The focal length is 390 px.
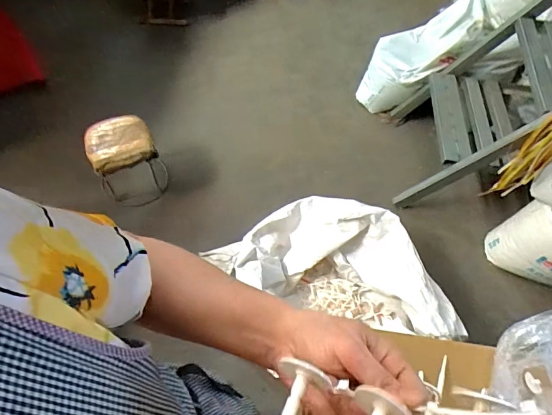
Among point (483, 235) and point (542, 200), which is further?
point (483, 235)

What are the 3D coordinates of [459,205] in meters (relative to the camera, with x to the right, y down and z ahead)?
(0.689, -0.006, 1.478)

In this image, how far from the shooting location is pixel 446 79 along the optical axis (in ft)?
5.058

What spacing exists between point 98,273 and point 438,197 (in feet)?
4.621

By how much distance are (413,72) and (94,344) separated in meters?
1.609

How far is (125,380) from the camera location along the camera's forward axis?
26.8cm

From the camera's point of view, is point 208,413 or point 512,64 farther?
point 512,64

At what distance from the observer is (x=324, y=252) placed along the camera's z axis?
1376 mm

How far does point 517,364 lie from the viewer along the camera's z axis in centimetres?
57.2

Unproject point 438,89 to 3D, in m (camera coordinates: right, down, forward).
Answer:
(0.645, -0.469, 1.565)

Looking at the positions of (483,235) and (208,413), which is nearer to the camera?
(208,413)

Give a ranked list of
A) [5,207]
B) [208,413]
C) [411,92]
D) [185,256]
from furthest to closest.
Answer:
1. [411,92]
2. [208,413]
3. [185,256]
4. [5,207]

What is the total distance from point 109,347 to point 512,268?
58.16 inches

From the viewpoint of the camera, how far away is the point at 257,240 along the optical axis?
1354mm

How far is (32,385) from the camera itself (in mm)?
210

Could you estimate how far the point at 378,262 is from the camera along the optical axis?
1344 millimetres

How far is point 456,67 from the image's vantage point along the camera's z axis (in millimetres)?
1501

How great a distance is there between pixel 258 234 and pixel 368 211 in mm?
387

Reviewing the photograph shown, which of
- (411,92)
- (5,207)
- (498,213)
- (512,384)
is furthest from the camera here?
(411,92)

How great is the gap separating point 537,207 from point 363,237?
0.577 metres

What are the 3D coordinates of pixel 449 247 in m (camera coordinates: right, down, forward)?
(0.696, 0.159, 1.574)

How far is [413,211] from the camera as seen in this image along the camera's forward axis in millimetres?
1556

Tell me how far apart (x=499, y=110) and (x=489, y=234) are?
0.559m
